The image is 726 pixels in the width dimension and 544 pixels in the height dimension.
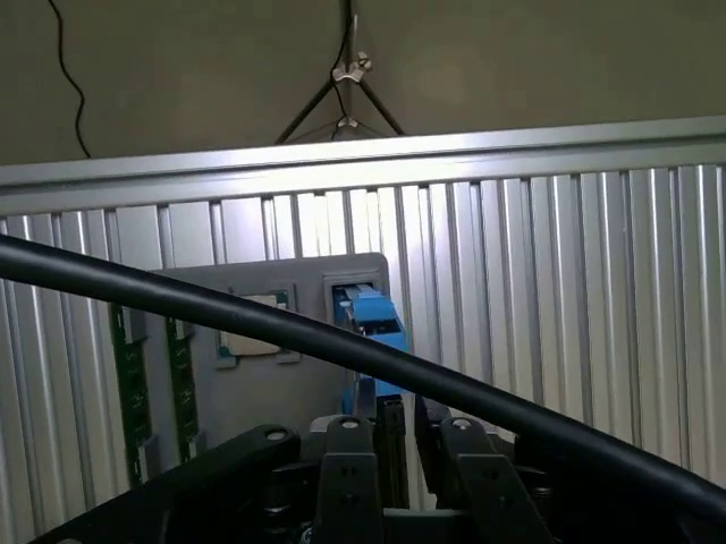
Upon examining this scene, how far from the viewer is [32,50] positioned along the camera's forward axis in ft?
3.693

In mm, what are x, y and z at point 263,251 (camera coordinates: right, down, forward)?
(-74, -20, 336)

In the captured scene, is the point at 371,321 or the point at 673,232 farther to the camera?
the point at 673,232

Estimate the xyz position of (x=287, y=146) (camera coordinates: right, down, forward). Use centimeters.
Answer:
(-5.5, -9.6, 32.9)

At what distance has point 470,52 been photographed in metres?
1.192

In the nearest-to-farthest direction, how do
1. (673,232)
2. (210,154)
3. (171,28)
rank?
(210,154) → (673,232) → (171,28)

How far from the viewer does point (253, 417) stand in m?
0.335

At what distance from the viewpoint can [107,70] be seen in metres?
1.130

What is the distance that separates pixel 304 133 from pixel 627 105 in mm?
881

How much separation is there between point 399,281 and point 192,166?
17.8 cm

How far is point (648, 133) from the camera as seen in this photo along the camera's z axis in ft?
1.144

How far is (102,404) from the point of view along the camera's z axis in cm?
33.8

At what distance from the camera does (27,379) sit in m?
0.335

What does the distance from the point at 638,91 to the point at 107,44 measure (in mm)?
1413

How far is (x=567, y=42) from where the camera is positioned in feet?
3.957

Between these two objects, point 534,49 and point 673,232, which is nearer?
point 673,232

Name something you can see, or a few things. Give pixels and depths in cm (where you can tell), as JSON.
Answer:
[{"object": "disk", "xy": [370, 324], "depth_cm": 18.1}, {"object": "black cable", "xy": [227, 307]}]

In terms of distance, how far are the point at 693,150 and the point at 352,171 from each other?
275 mm
